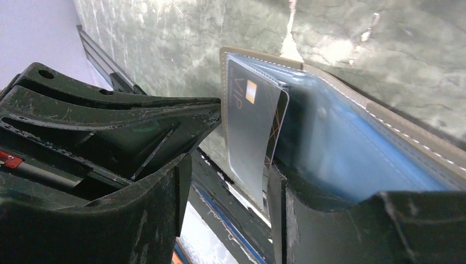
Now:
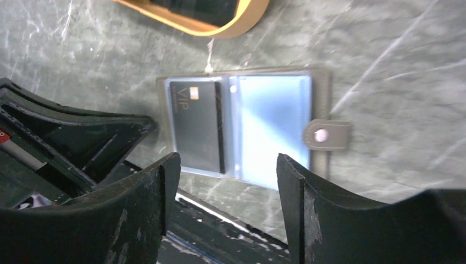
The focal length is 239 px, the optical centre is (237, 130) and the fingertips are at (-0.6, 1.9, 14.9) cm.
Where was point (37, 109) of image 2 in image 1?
[56, 115]
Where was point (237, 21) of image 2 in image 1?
out of view
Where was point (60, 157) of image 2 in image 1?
[99, 168]
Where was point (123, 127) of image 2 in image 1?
[182, 120]
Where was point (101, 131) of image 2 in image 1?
[153, 127]
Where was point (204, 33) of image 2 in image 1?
out of view
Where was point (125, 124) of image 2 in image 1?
[183, 116]
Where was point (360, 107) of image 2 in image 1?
out of view
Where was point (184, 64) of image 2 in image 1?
[252, 34]
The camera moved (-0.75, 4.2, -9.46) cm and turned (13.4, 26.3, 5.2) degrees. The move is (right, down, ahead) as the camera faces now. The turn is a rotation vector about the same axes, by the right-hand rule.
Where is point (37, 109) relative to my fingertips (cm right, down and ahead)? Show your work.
In image 1: (56, 115)
Lens distortion: small
Corrected for the turn = (56, 115) rotated by (-13.4, -26.3, -5.2) degrees = (-253, 222)
Parallax in x = -253 - 37 = -290 px
Pixels from centre = -253 - 237 = -490 px
Depth = (focal length * move right - pixels from centre * move ahead) / parallax = (239 * (-0.75) - (-490) * (-9.46)) / (-290) = (-179.25 - 4635.4) / (-290) = -4814.65 / (-290) = 16.6 cm
Right of the camera ~ -14.1 cm
Down from the camera ~ -1.5 cm
Offset = (right, down, depth) - fingertips = (-14.1, -1.5, 16.6) - (-0.6, 1.9, 14.9) = (-13.5, -3.4, 1.7) cm
Would the fingertips close on that exact spot? no
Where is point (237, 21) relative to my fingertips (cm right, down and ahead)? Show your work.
In image 1: out of view, so can't triangulate
Estimated depth ~ 15.5 cm
Right of the camera = (x - centre x) * depth / focal length = (237 - 237) * 15.5 / 239 = 0.0 cm
Down from the camera = (y - centre y) * depth / focal length = (21 - 130) * 15.5 / 239 = -7.1 cm
Offset = (right, down, depth) - fingertips = (0.0, -7.1, 15.5) - (-0.6, 1.9, 14.9) = (0.6, -9.0, 0.6) cm
Would the fingertips close on that exact spot? no
